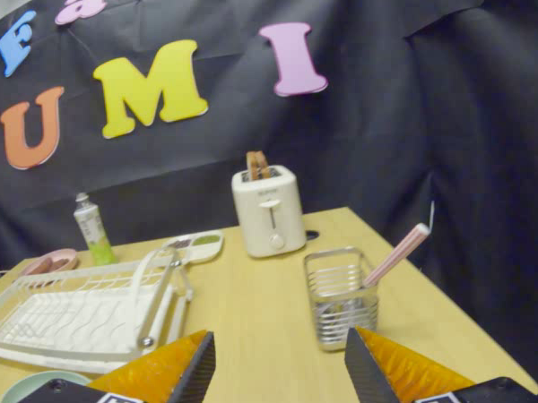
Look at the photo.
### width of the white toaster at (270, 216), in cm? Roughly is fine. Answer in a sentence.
I'd say 12 centimeters.

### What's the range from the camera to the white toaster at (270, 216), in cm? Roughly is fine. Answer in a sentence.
Its depth is about 52 centimeters.

